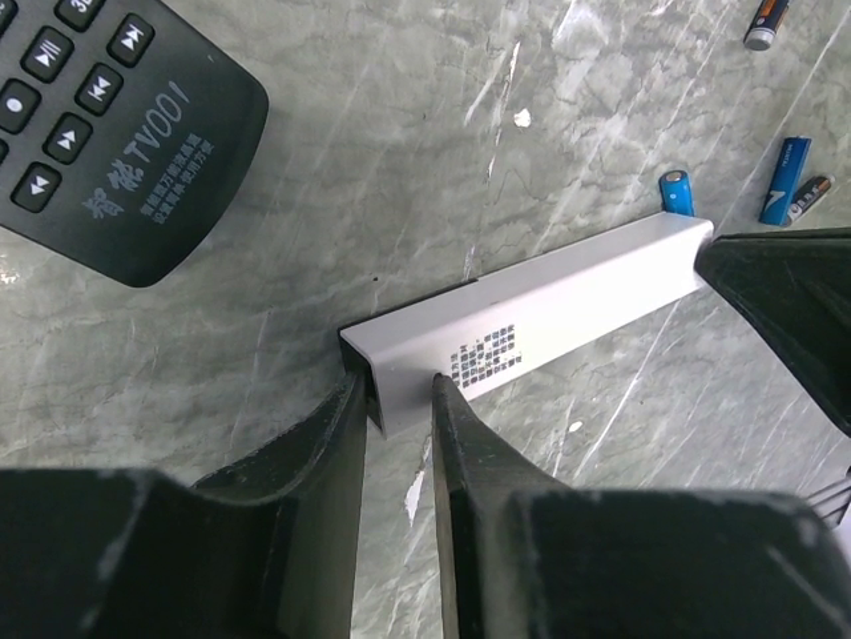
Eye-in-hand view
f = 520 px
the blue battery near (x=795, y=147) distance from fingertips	24.0 centimetres
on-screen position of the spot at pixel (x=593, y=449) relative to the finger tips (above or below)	below
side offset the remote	4.5 centimetres to the left
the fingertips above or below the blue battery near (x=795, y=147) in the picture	below
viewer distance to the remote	9.0 centimetres
